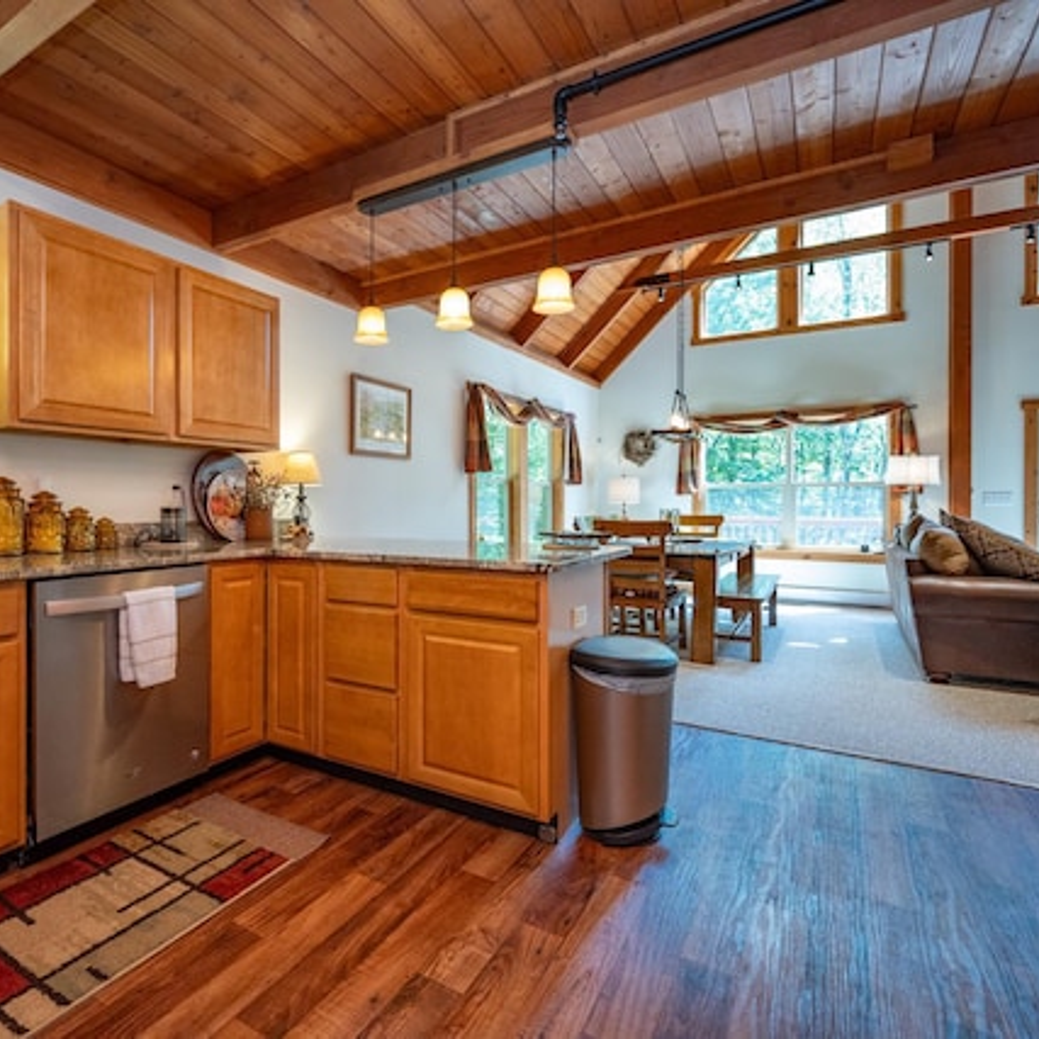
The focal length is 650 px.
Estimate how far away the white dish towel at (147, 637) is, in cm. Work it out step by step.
Endpoints: (147, 588), (147, 688)
Physical span ≈ 34.2 cm
Apparent span = 688 - 588 = 100 px
Distance = focal length * physical span / apparent span = 650 * 34.2 / 100 = 222.3 cm
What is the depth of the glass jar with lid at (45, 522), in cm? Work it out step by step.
Endpoints: (45, 490), (45, 555)
Physical span ≈ 25.1 cm
Apparent span = 555 - 490 = 65 px
Distance = focal length * physical span / apparent span = 650 * 25.1 / 65 = 251.0 cm
